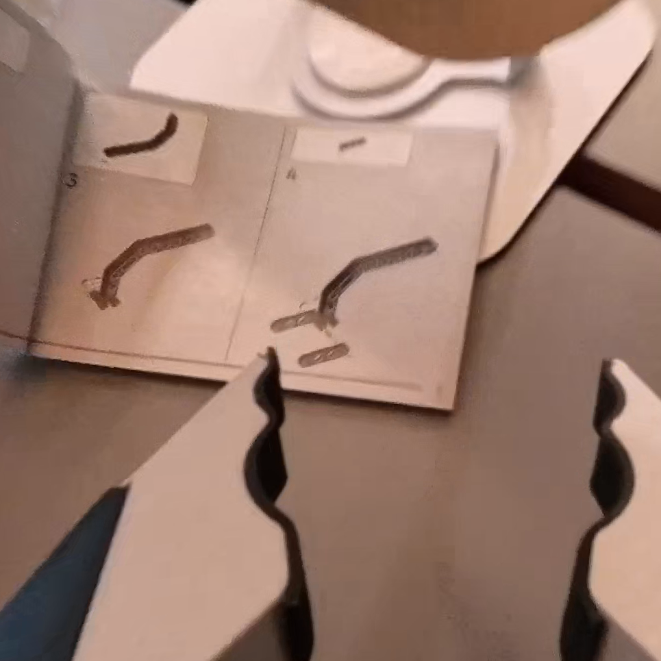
lens-to-point <183, 466> distance - 98 mm
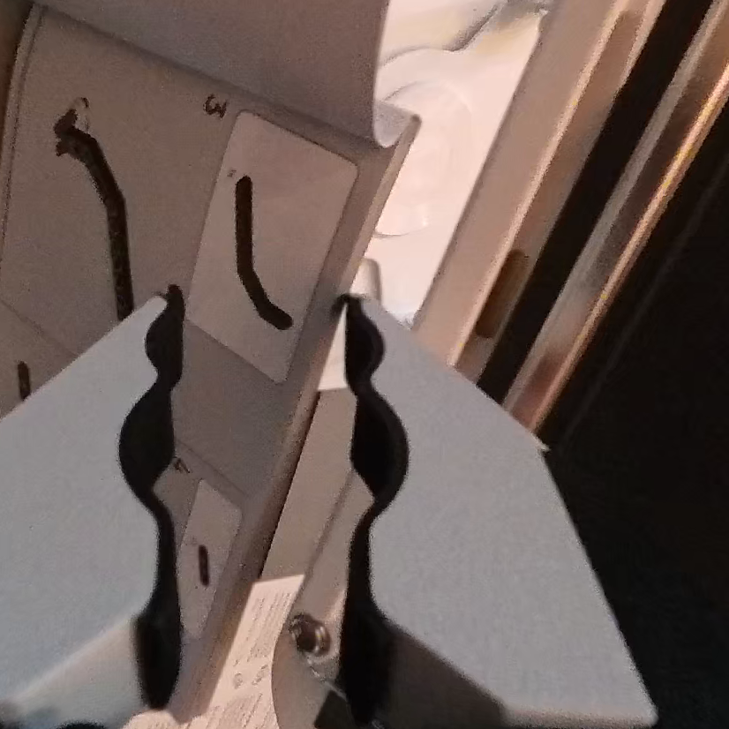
lens-to-point <271, 131> distance - 148 mm
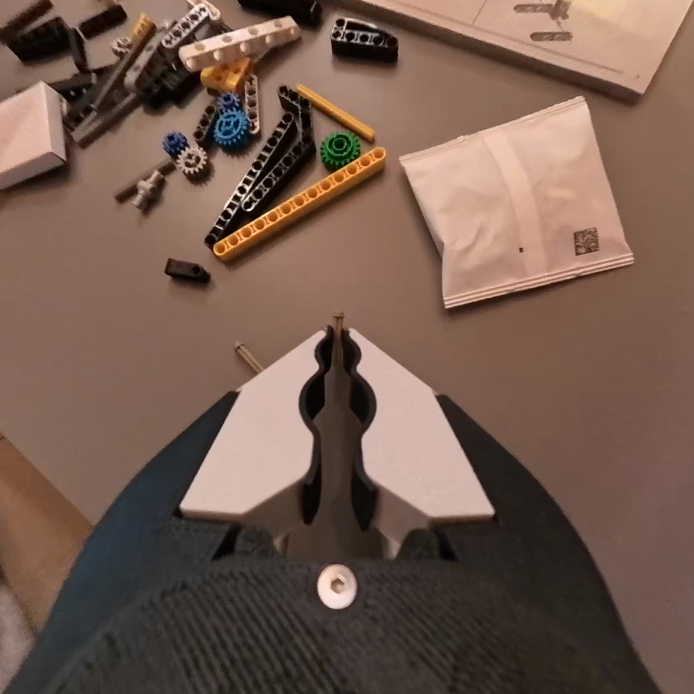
lens-to-point <115, 49> distance - 202 mm
